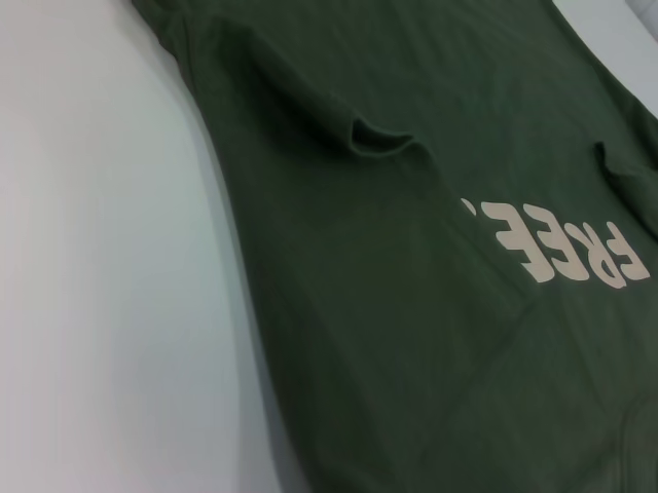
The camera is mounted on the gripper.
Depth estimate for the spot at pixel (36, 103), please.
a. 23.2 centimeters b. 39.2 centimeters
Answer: a. 23.2 centimeters
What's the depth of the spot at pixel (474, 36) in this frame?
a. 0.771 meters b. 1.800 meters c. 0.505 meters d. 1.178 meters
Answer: c. 0.505 meters
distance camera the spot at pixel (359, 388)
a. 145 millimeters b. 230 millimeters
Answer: b. 230 millimeters
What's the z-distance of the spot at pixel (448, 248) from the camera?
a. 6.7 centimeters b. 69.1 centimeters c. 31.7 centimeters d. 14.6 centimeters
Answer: c. 31.7 centimeters
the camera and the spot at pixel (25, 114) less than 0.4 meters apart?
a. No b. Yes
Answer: b. Yes
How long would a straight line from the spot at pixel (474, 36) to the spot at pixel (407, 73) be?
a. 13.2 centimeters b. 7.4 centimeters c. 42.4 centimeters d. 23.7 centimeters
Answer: a. 13.2 centimeters
